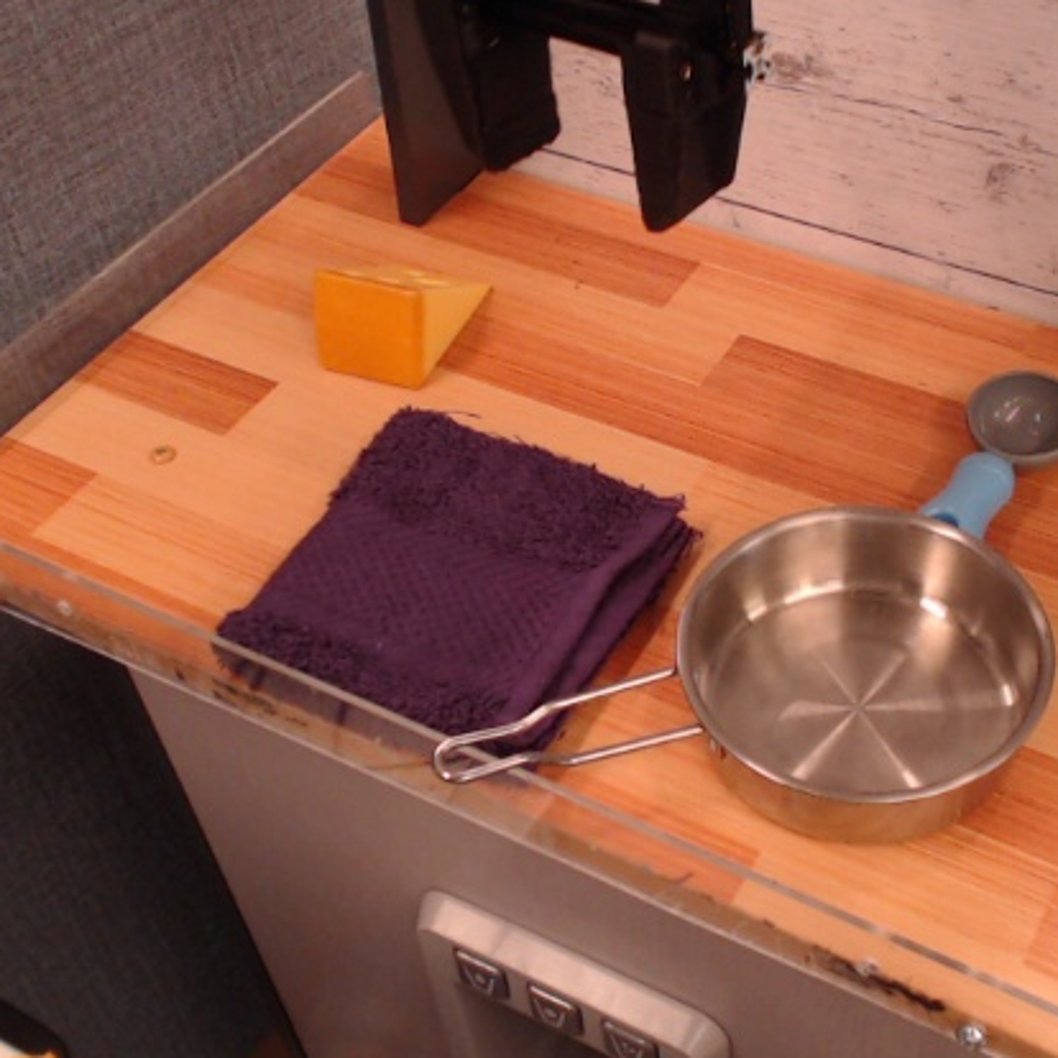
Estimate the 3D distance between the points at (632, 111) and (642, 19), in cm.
2.0
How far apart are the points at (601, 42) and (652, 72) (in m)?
0.025
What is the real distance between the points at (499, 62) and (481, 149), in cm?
2.1
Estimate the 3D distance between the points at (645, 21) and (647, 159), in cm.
3.1
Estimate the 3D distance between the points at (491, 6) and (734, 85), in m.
0.072
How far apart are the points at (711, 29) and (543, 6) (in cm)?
4.6
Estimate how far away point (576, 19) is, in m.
0.349
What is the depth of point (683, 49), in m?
0.327
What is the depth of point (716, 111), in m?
0.358
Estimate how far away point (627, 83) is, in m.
0.336
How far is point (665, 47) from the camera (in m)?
0.324
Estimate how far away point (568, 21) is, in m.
0.351
